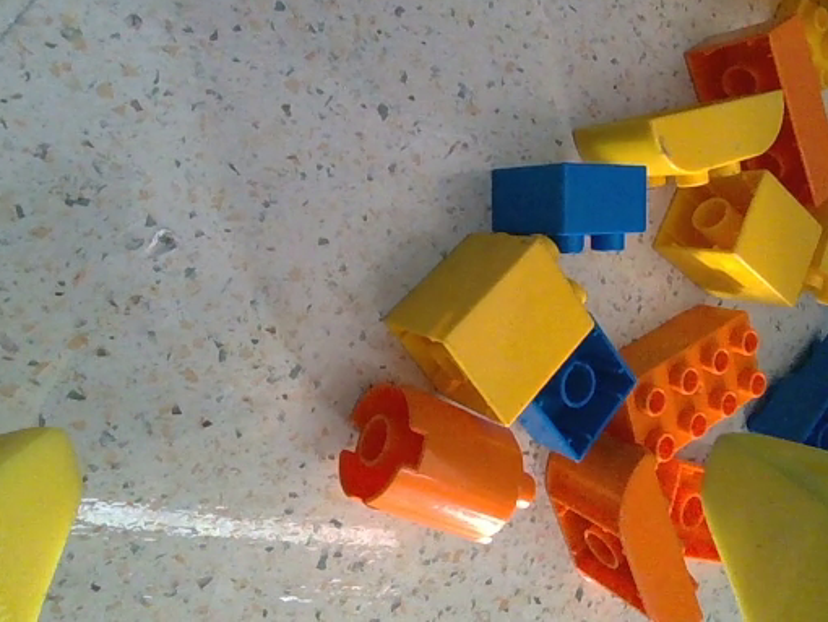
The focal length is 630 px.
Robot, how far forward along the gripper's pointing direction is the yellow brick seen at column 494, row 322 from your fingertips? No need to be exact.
~0.06 metres

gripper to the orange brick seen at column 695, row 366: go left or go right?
Right

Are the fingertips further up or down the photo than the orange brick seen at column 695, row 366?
Down

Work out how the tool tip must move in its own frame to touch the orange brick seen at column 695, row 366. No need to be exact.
0.10 metres to the right, 0.06 metres down, 0.10 metres forward

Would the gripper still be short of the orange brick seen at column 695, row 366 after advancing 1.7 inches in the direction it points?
Yes

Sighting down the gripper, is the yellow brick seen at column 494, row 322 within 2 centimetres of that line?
No

